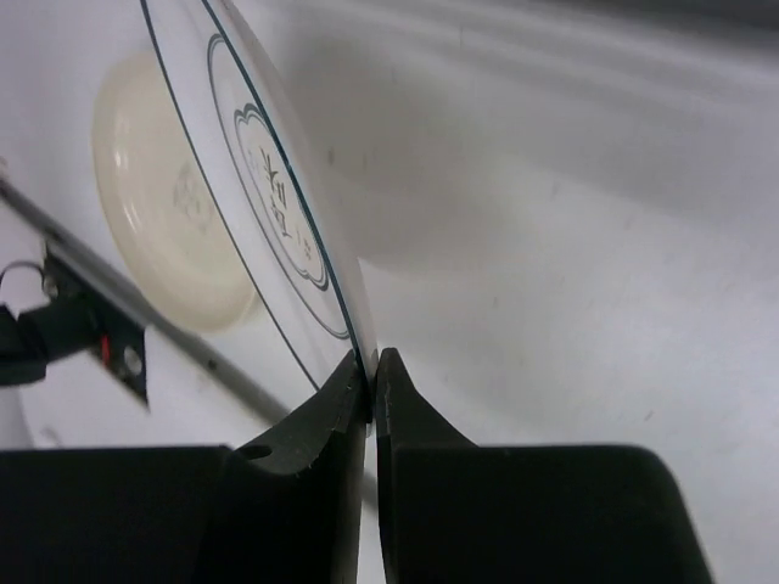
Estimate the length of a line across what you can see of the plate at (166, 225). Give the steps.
Real size ~ 21.6 cm
Edges: (105, 81), (213, 331)
Size in pixels = sqrt((213 - 105)**2 + (331 - 81)**2) = 272 px
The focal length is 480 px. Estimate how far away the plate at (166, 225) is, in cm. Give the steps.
Depth = focal length * real size / size in pixels = 480 * 21.6 / 272 = 38.1 cm
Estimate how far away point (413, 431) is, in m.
0.083
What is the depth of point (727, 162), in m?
0.169
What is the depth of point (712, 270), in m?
0.182
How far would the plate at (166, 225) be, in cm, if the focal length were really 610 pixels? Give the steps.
Depth = focal length * real size / size in pixels = 610 * 21.6 / 272 = 48.4 cm
